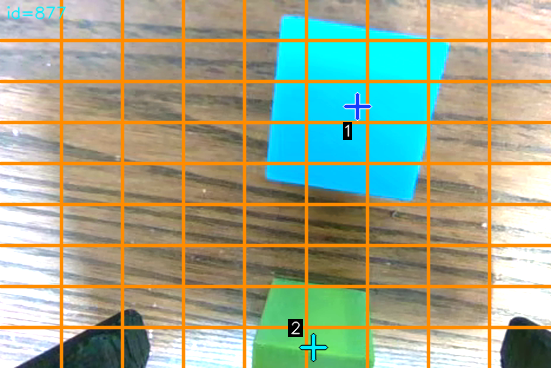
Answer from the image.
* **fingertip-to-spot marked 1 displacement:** 6 millimeters right / 60 millimeters up / 8 millimeters back
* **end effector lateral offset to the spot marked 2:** 2 millimeters left
